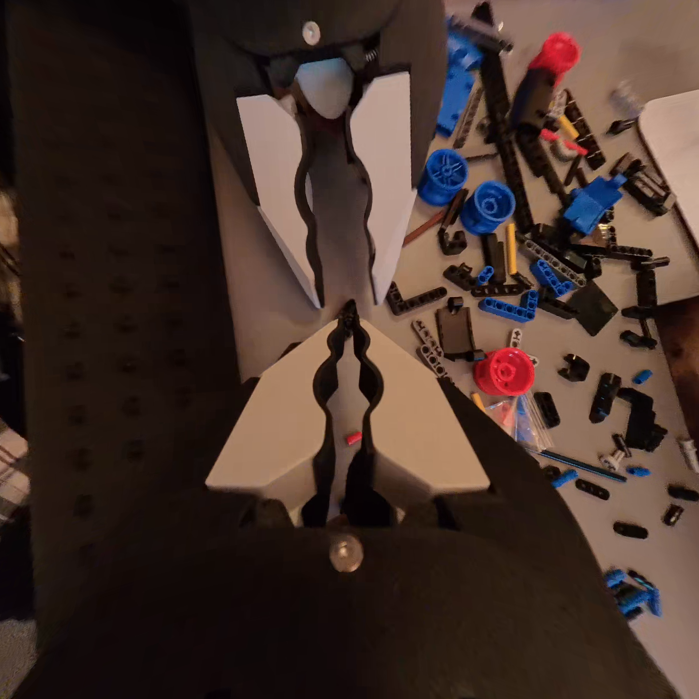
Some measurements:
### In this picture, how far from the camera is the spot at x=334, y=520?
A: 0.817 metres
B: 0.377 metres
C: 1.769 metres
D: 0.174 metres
D: 0.174 metres

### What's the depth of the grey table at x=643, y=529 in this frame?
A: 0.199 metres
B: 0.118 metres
A: 0.199 metres

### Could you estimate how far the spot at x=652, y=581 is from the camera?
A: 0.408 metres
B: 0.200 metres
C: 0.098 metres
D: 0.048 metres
B: 0.200 metres

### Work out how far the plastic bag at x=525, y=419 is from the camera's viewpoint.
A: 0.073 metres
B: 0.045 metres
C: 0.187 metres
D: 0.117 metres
C: 0.187 metres

